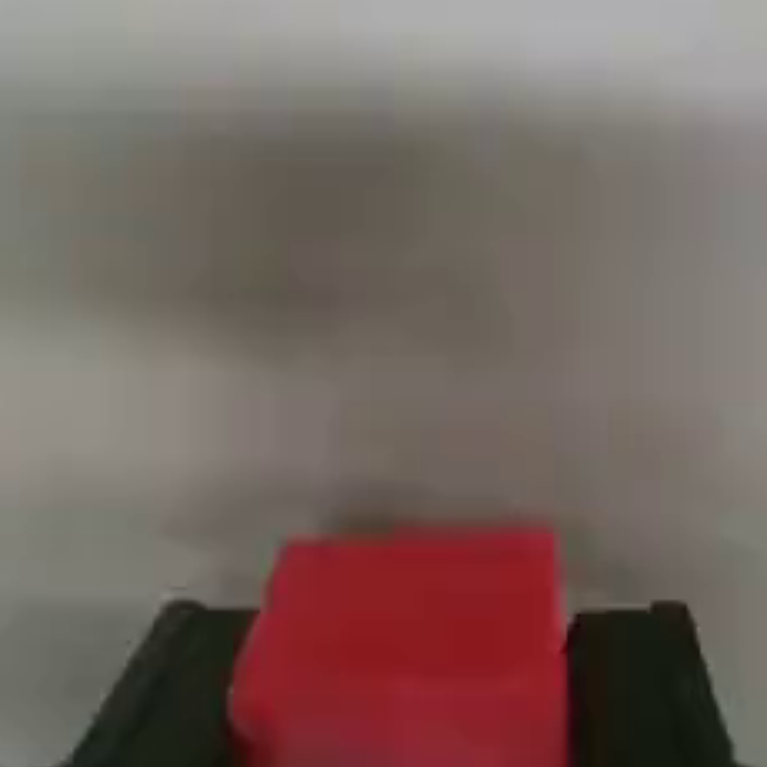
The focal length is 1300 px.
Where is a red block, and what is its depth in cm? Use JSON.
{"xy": [401, 681], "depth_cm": 11.9}
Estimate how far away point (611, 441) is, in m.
0.178
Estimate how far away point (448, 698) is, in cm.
11.8
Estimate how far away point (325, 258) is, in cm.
17.1
